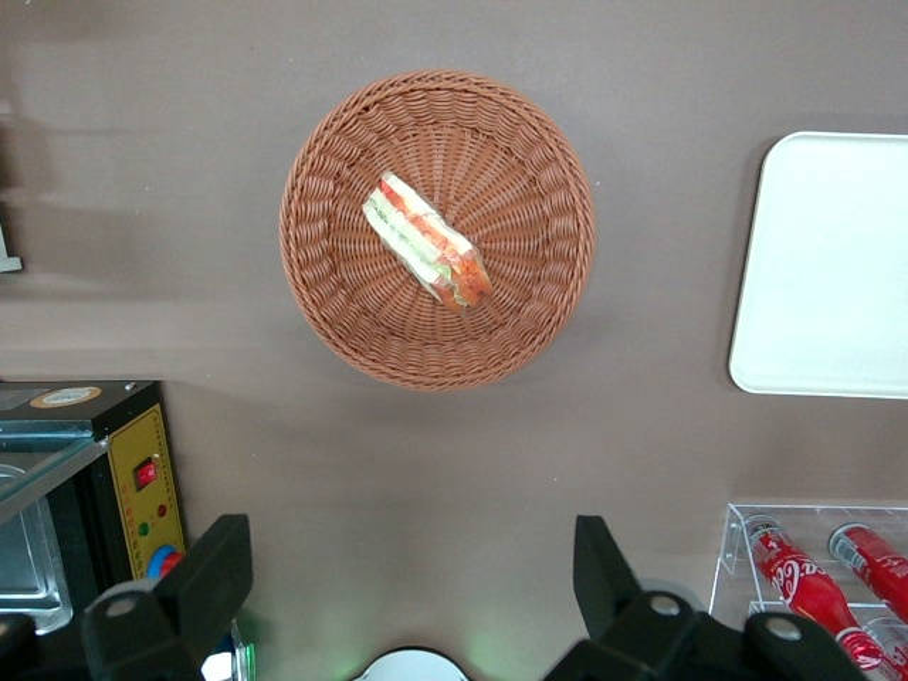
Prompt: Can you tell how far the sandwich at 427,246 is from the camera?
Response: 45.7 cm.

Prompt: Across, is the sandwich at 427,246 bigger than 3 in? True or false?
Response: False.

